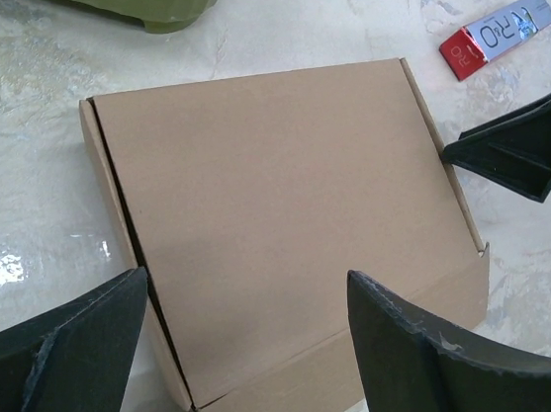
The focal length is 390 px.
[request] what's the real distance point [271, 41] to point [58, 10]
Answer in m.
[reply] 0.174m
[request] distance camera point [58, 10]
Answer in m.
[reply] 0.280m
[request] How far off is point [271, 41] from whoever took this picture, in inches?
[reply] 14.1in
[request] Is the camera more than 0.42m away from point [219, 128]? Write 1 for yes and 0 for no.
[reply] 0
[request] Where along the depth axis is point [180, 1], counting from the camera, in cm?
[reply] 27.1cm
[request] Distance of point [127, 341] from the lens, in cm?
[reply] 12.3cm
